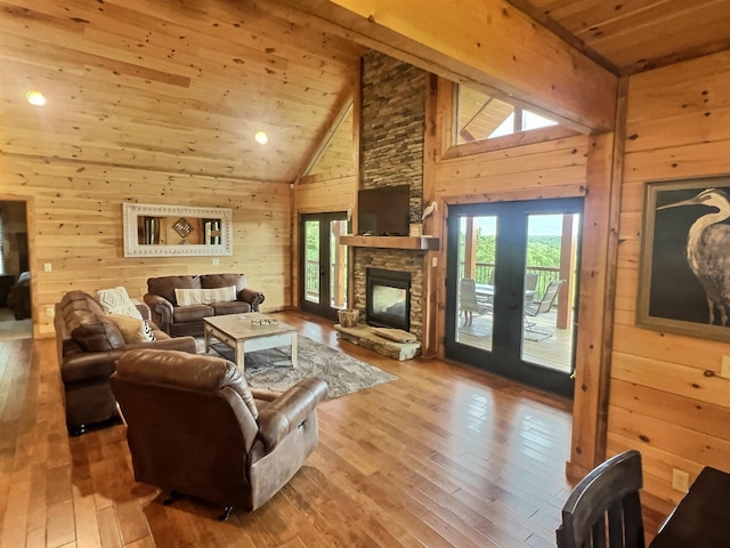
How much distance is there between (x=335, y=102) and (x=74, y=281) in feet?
16.8

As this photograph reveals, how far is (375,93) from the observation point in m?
6.02

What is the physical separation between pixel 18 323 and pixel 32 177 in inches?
107

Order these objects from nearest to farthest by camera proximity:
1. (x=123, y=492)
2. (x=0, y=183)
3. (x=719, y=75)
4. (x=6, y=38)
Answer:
1. (x=719, y=75)
2. (x=123, y=492)
3. (x=6, y=38)
4. (x=0, y=183)

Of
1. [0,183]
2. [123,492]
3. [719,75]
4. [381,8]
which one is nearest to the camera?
[381,8]

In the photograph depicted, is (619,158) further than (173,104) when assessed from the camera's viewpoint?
No

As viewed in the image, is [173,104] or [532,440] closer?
[532,440]

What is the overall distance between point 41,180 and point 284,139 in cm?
373

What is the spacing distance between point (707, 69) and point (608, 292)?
1.29m

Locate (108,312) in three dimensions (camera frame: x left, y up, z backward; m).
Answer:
(2.94, -0.44, -4.67)

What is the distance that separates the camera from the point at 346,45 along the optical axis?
233 inches

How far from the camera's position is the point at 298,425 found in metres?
2.53

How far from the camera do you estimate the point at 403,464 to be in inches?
115

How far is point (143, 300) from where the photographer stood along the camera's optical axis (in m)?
6.54

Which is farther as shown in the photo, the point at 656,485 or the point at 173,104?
the point at 173,104

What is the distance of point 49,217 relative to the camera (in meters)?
6.15

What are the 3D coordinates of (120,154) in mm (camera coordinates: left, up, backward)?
(3871, 1886, -6426)

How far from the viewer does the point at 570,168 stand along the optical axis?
3846 millimetres

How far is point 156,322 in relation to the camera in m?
5.88

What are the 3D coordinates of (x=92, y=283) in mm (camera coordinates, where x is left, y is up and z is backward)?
(4409, -157, -6582)

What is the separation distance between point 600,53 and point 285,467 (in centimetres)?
294

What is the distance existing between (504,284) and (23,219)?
30.8 ft

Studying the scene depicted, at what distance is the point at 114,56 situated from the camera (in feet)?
15.9
